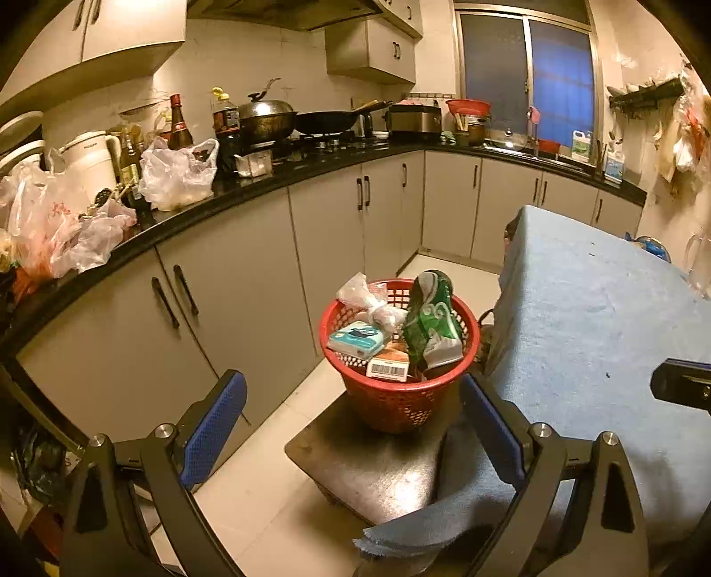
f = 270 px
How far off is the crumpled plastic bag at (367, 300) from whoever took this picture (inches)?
Close to 14.3 inches.
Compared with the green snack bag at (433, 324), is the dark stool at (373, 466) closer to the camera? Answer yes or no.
no
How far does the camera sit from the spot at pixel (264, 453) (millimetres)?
I'd estimate 811 millimetres.
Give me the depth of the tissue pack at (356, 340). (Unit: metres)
It's 0.309 metres away.
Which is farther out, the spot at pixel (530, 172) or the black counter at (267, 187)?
Looks like the spot at pixel (530, 172).
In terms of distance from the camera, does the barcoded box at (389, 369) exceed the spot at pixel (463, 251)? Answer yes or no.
no
